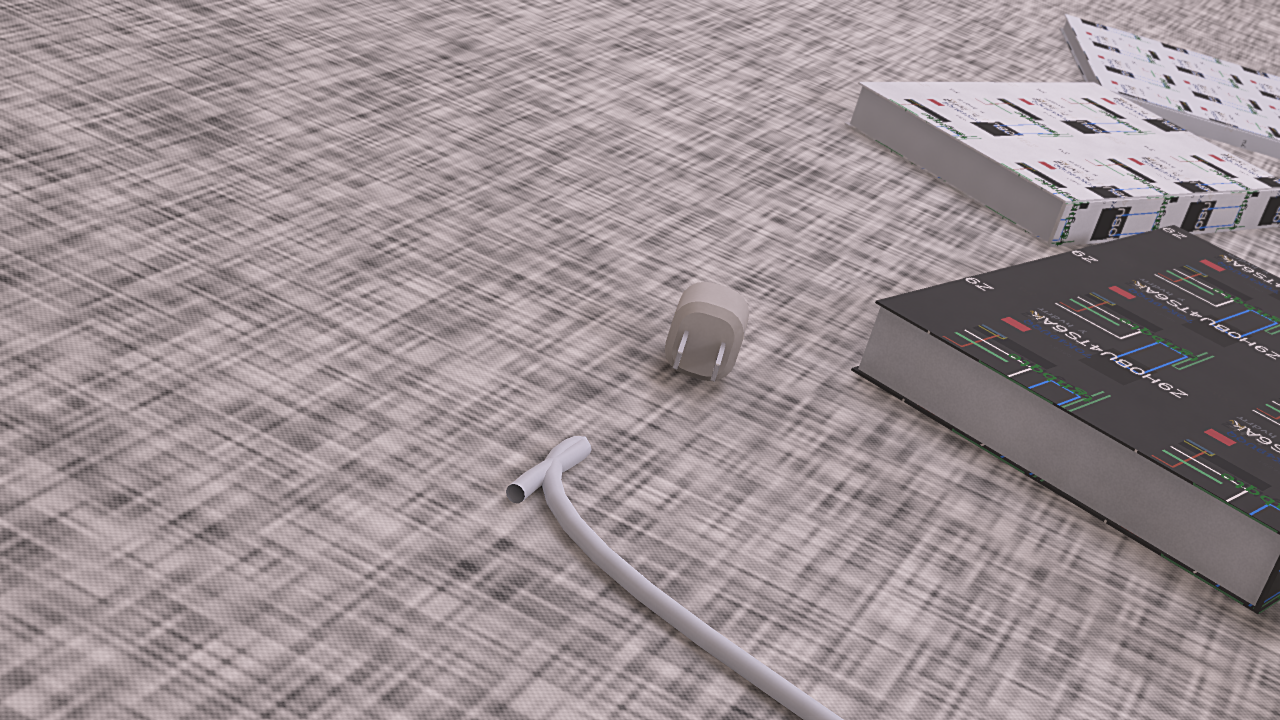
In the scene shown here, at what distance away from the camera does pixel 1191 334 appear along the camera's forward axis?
2.461 ft

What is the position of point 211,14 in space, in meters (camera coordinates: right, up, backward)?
(-0.185, 0.149, -0.858)

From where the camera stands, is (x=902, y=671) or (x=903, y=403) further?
(x=903, y=403)

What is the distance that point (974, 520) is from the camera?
0.625 metres

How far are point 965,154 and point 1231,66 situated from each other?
0.443 meters

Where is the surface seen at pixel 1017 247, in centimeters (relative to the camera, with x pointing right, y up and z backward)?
(16.6, 4.9, -87.5)

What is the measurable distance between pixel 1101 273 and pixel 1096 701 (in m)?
0.277

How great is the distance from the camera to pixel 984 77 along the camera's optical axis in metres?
1.128

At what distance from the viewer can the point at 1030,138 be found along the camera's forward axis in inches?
37.58

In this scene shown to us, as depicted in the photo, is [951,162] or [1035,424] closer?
[1035,424]

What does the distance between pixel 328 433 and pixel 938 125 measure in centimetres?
45.2

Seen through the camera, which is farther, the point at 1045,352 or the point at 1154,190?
the point at 1154,190

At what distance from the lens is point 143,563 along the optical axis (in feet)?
1.579

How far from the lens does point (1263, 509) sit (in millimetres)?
623

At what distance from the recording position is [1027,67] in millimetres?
1177

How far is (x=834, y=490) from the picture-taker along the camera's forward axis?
0.617 meters

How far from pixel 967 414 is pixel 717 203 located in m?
0.183

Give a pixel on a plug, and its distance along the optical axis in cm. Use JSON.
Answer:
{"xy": [707, 331], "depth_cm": 65.2}
